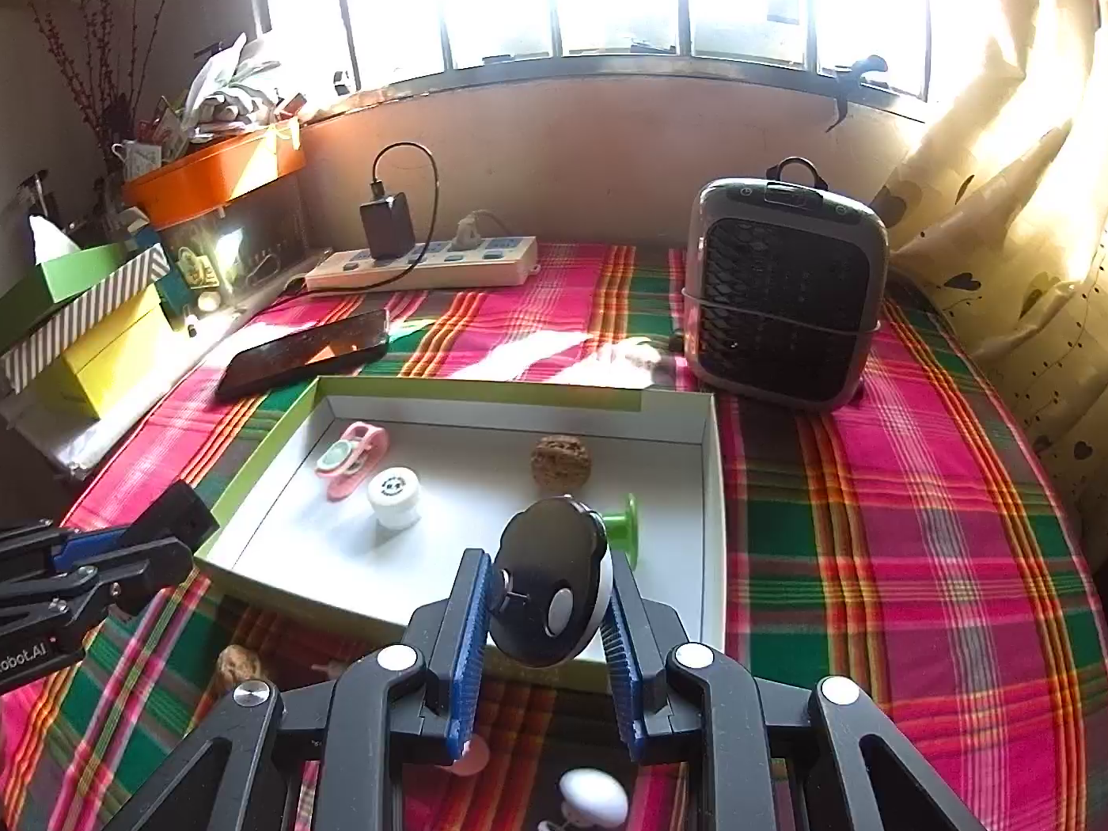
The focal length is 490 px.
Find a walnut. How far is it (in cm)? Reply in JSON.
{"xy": [562, 458], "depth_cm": 23.5}
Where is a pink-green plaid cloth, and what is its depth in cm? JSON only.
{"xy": [900, 548], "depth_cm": 19.7}
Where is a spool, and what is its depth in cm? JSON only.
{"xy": [394, 491], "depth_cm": 23.3}
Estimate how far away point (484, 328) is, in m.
0.386
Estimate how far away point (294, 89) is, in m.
0.456
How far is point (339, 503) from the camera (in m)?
0.255
